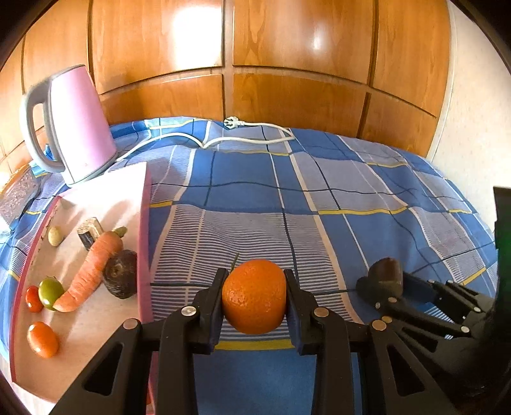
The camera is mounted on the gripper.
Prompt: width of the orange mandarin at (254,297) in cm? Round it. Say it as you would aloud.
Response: three centimetres

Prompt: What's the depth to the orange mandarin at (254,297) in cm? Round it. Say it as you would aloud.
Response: eight centimetres

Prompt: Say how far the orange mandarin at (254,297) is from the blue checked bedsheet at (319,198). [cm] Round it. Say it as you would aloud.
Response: twenty-one centimetres

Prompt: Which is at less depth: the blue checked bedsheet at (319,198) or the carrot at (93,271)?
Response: the carrot

